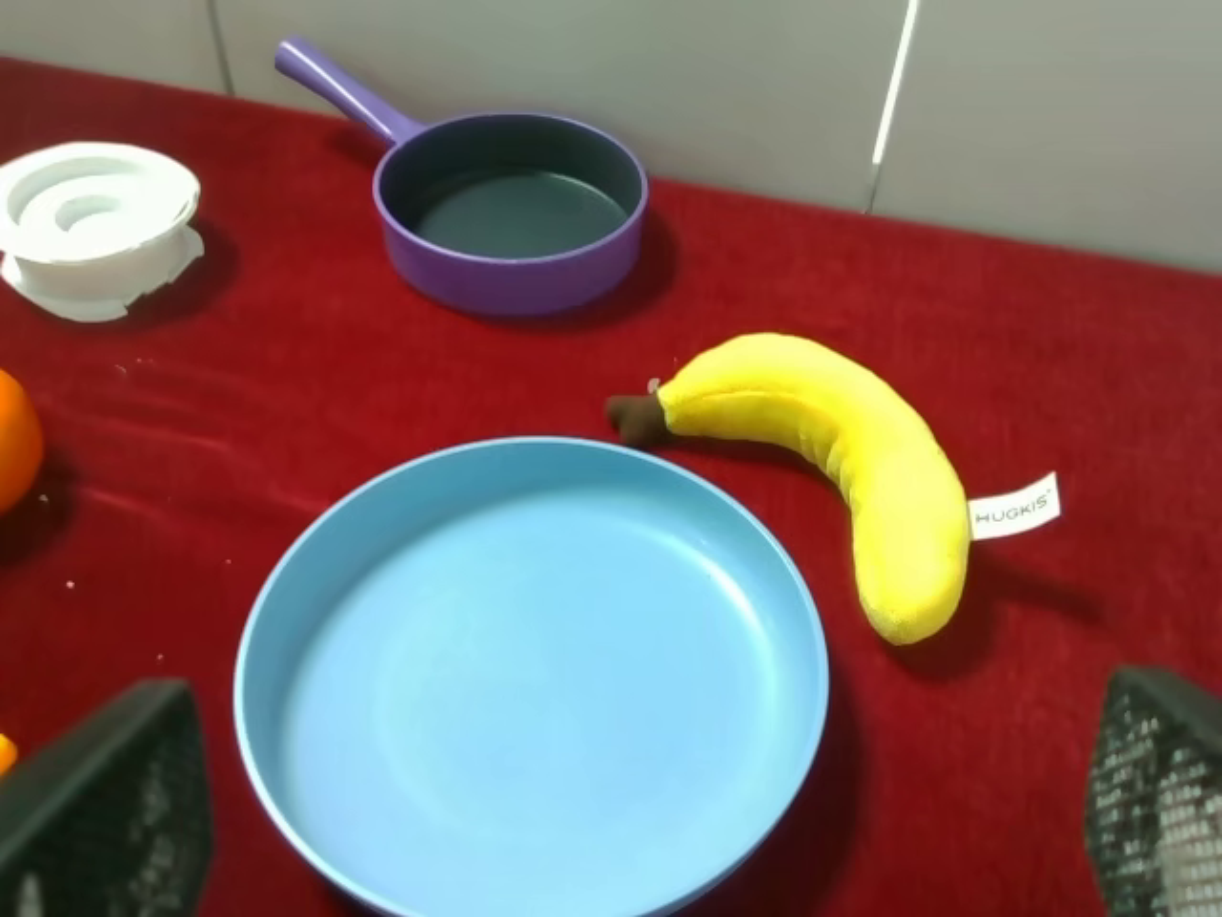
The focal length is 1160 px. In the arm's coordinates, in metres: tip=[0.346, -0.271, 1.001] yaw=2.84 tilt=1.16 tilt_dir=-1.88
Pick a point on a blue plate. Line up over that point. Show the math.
Blue plate: at (537, 671)
Going straight down, the gripper lands: below the picture
Offset right in the picture ≈ -0.019 m
Offset up in the picture ≈ 0.188 m
Picture right, in the arm's axes = (cos(yaw), sin(yaw)) = (cos(2.84), sin(2.84)) = (-0.955, 0.297)
Picture up, in the arm's axes = (-sin(yaw), cos(yaw)) = (-0.297, -0.955)
Move = offset right × picture right + offset up × picture up = -0.019 × (-0.955, 0.297) + 0.188 × (-0.297, -0.955) = (-0.038, -0.185) m
Goal = tip + move = (0.346, -0.271) + (-0.038, -0.185) = (0.308, -0.456) m
Distance to move = √((-0.038)² + (-0.185)²) = 0.189 m
Lined up to begin with (within 0.02 m)? 0.189 ≥ 0.02, so no
